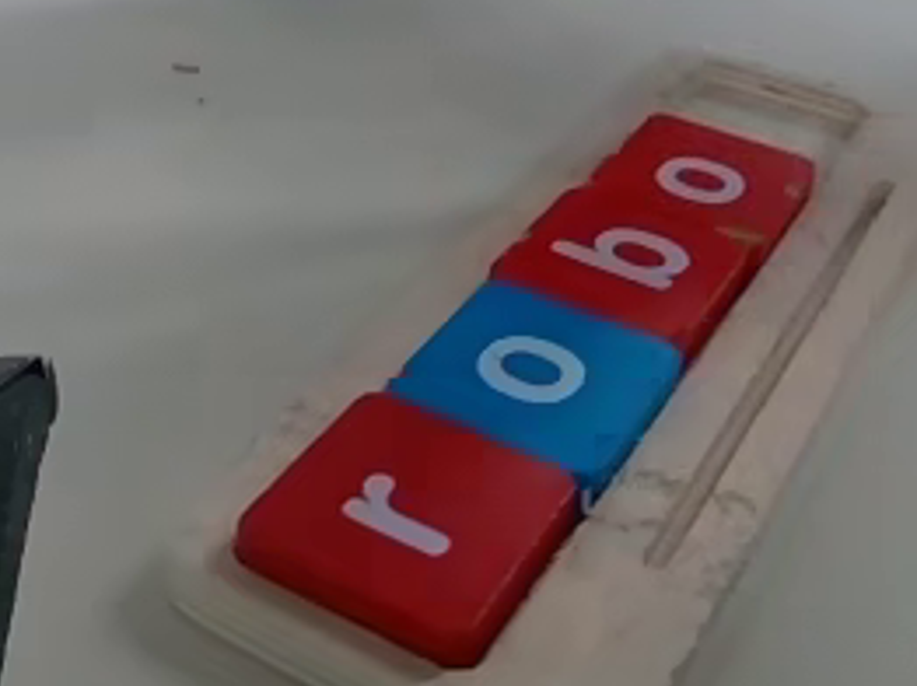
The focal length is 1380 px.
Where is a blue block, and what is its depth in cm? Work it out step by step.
Pixel: (533, 372)
Endpoints: (447, 325), (646, 428)
Size in the image = √((646 − 447)² + (428 − 325)²) = 224 px
Physical size ≈ 3.3 cm
Depth = focal length × physical size ÷ size in the image = 1380 × 3.3 ÷ 224 = 20.3 cm
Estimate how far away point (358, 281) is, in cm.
23.1
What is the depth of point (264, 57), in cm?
28.9
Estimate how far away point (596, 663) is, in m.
0.160
